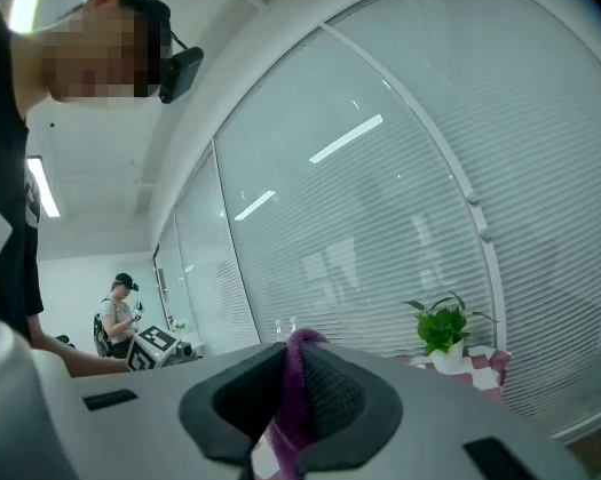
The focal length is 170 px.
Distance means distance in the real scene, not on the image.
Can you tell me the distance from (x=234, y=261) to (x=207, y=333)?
0.936m

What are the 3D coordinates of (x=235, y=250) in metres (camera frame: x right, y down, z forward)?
(-0.415, 0.065, 1.054)

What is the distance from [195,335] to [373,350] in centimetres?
187.8

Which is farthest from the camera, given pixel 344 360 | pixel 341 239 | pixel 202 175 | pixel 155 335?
pixel 202 175

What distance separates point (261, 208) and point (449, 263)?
2.794 feet

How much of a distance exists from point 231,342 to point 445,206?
4.845 feet

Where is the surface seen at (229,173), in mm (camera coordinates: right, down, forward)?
(-477, -461, 1097)

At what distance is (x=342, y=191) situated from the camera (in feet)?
2.130

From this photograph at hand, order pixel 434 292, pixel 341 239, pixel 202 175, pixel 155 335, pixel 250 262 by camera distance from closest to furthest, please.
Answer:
pixel 155 335 < pixel 434 292 < pixel 341 239 < pixel 250 262 < pixel 202 175

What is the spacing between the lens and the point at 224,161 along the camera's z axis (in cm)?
113.9

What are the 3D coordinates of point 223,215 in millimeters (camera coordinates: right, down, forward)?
(-525, -175, 1128)

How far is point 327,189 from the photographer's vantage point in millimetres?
686

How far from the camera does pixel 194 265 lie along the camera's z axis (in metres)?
1.476

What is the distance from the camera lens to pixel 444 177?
0.440 m

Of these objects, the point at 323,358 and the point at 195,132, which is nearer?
the point at 323,358

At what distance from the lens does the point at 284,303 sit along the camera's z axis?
82.4cm

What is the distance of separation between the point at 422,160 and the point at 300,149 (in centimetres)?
51.0

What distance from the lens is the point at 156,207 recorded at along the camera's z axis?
2350 millimetres

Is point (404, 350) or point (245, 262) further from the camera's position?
point (245, 262)

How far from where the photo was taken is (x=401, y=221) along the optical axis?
52.9cm

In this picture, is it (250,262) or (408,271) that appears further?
(250,262)

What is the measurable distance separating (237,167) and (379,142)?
2.774 feet

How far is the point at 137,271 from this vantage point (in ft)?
8.130
